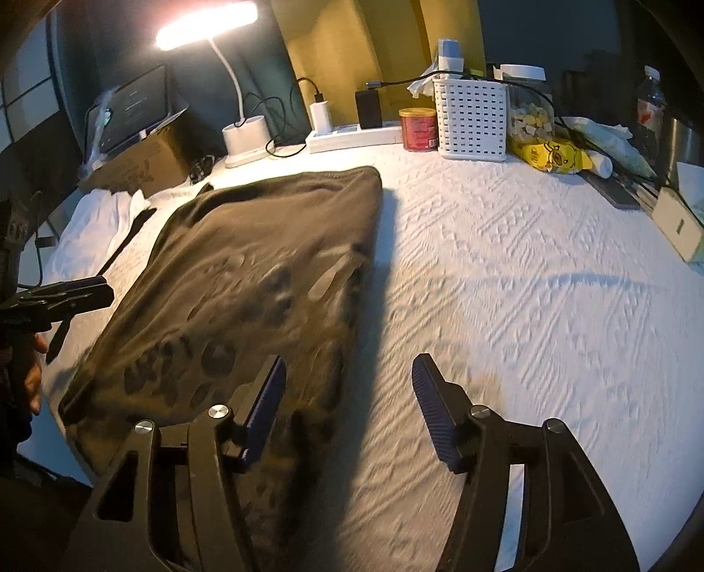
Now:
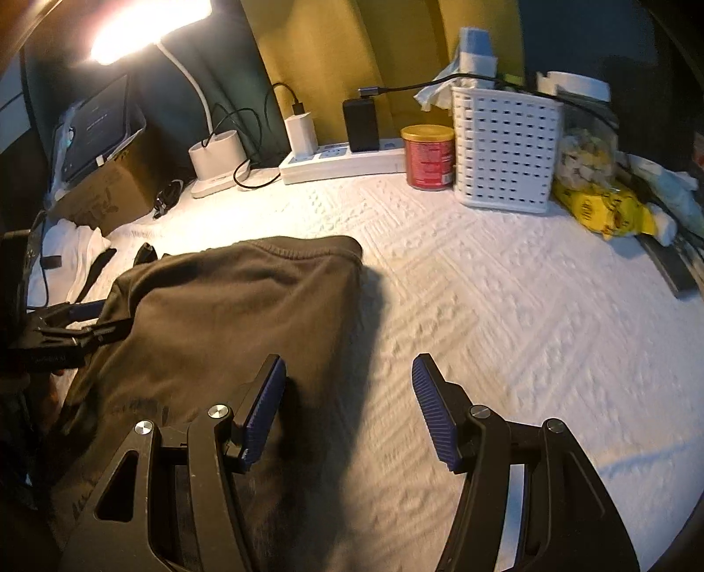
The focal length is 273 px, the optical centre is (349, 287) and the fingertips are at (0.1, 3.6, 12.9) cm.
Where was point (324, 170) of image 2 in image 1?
[341, 142]
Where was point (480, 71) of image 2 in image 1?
[452, 68]
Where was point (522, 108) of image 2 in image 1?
[479, 90]
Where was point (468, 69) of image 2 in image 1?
[444, 67]
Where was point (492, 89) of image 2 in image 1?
[459, 79]
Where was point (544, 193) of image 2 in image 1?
[501, 146]
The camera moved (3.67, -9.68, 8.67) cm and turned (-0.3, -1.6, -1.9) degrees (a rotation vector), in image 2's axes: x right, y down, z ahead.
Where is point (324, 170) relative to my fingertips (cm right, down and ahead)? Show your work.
Same point in image 1: (341, 142)
Lens distortion: too large to triangulate
Depth by eye ≈ 31.2 cm
Right of the camera ≈ -3.1 cm
Down from the camera ≈ -14.3 cm
Offset = (right, down, depth) − fingertips = (-3.1, -14.3, 31.2) − (0.1, 3.6, 12.9) = (-3.2, -17.9, 18.3) cm
Would closing now pinch that exact spot? no
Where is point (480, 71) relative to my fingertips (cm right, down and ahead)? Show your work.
Same point in image 1: (452, 68)
Lens distortion: too large to triangulate
Depth by eye ≈ 17.0 cm
Right of the camera ≈ 12.1 cm
Down from the camera ≈ -20.0 cm
Offset = (right, down, depth) − fingertips = (12.1, -20.0, 17.0) − (0.1, 3.6, 12.9) = (12.0, -23.6, 4.1) cm
Would closing now pinch that exact spot? no
